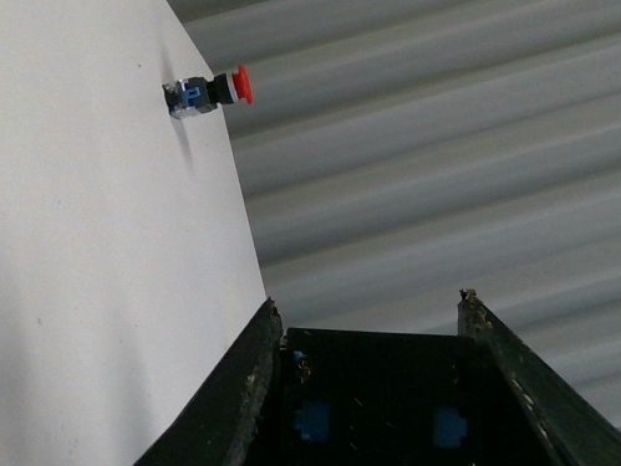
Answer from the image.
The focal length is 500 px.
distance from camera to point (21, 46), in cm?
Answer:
23 cm
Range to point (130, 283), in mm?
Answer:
290 mm
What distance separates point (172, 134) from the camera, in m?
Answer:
0.45 m
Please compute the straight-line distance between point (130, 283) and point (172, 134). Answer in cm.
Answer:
20 cm
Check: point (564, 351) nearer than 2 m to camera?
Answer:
yes
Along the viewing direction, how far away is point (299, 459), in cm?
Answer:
8 cm
